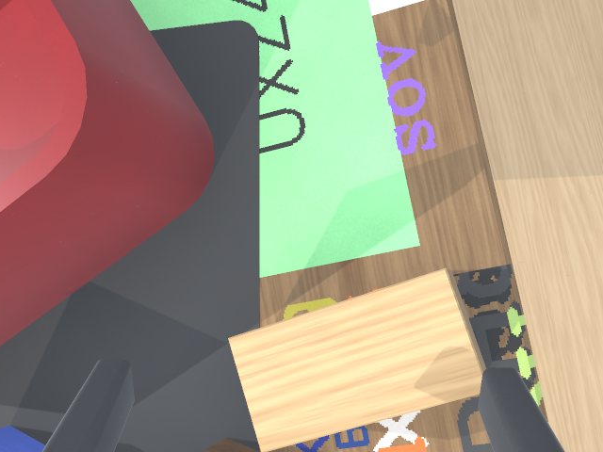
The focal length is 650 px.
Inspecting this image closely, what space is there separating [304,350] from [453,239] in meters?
0.07

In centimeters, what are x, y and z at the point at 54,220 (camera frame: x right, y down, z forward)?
(-7.3, -0.2, 19.1)

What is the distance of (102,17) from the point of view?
206mm

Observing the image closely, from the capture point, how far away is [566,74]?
0.83 meters

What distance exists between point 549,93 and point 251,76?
0.69m

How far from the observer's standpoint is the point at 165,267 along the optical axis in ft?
0.81

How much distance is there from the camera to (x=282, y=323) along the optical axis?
0.19 metres

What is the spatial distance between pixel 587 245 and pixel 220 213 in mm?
681

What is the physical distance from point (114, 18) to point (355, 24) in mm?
85

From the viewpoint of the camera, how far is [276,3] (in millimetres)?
246

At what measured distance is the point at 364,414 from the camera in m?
0.18

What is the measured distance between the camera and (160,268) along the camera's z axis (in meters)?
0.25

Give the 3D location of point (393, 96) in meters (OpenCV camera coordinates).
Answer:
(0.032, -0.046, 0.231)

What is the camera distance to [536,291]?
2.689 ft

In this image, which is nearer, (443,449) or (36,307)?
(443,449)
